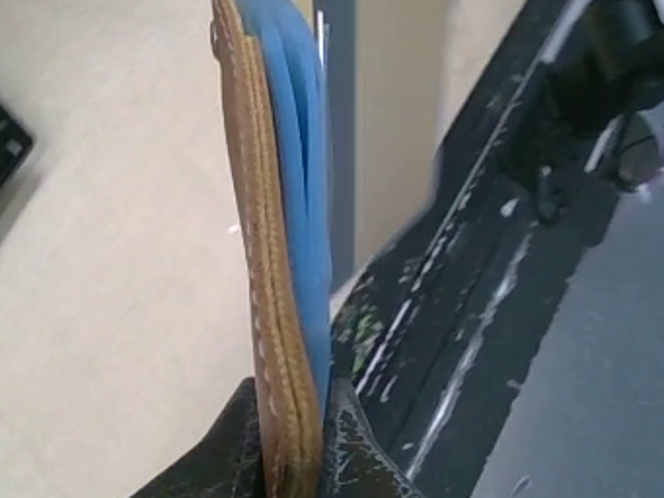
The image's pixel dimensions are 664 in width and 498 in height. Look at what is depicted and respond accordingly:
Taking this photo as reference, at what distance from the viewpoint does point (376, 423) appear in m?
0.533

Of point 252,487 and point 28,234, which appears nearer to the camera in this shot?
point 252,487

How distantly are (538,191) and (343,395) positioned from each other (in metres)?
0.536

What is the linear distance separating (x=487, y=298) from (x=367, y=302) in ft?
0.323

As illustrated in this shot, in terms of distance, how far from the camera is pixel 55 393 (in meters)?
0.477

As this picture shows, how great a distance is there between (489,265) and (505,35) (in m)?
0.228

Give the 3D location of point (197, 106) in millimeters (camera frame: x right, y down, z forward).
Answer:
(-100, -107, 570)

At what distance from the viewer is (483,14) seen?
2.262ft

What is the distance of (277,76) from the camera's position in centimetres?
10.8

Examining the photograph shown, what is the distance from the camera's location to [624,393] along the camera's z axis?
59.9 centimetres

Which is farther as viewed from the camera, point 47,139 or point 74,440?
point 47,139

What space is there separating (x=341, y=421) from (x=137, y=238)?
43.1 centimetres

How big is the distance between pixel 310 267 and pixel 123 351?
1.370ft

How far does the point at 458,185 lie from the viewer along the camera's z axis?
0.622 metres

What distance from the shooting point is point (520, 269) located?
0.605 m

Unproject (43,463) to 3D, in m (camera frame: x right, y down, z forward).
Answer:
(-0.177, 0.132, 0.462)

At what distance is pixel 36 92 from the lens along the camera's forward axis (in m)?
0.535

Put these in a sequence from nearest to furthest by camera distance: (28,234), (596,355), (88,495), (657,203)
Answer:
1. (88,495)
2. (28,234)
3. (596,355)
4. (657,203)

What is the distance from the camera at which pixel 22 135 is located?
1.595ft

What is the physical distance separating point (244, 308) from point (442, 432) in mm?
168

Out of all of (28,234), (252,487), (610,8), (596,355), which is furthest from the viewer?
(596,355)

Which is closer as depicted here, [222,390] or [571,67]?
[222,390]

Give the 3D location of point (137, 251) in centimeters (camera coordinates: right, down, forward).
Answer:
(-13.3, 0.2, 52.1)
